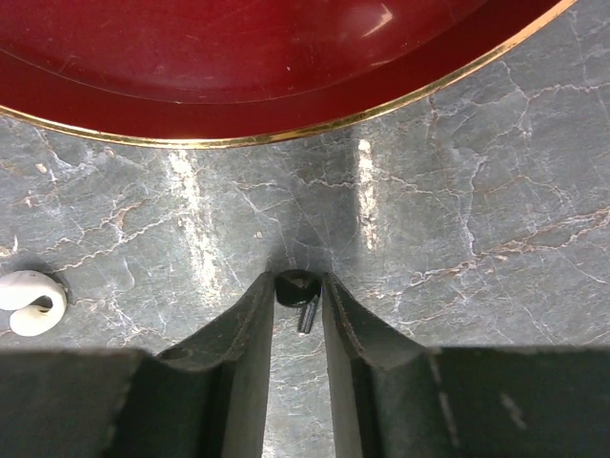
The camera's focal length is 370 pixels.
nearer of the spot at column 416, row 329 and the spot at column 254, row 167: spot at column 254, row 167
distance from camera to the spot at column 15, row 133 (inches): 5
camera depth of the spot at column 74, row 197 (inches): 6
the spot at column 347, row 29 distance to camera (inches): 4
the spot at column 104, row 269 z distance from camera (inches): 6
